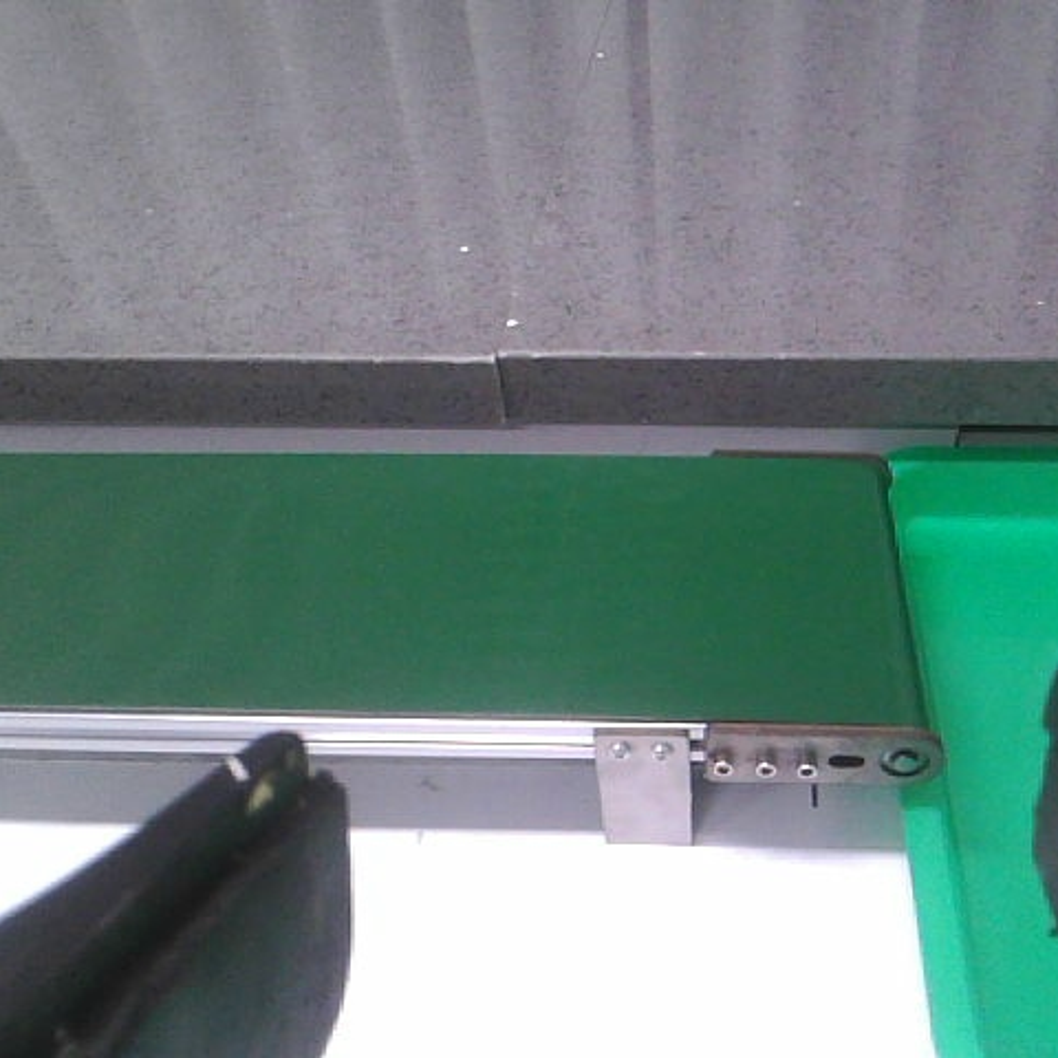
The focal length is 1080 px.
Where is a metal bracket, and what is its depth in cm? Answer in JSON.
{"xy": [640, 765], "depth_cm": 38.7}
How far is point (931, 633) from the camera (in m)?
0.50
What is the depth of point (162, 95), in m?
0.80
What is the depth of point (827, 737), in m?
0.37
